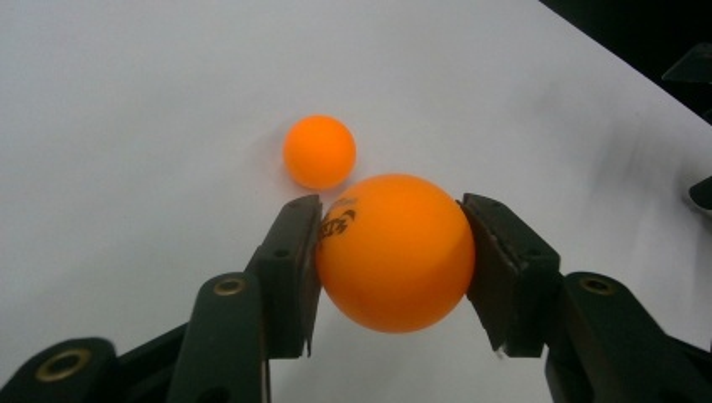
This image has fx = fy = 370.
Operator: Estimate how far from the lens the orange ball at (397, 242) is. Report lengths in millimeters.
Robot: 68
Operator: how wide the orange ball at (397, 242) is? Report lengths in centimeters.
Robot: 3.4
